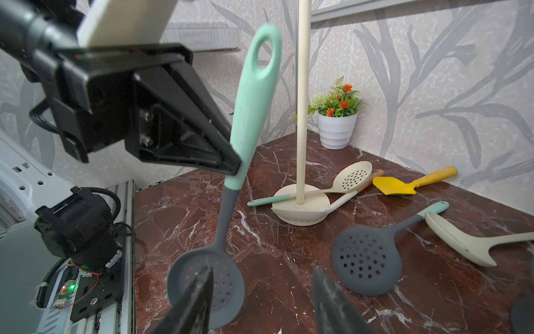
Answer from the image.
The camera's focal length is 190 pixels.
- how far left-right is the dark grey utensil at pixel [366, 258] relative to the hand
1) 166 mm to the left 2) 166 mm to the right
- 2)
- Is the mint-and-grey handle at pixel [256, 88] within a radius of 200 mm around the gripper fingertips?
1) No 2) Yes
- 2)
- If we only count the gripper's forward direction, how far is the dark grey utensil at pixel [366, 258] from the fingertips?
1) 247 mm 2) 147 mm
- 2)
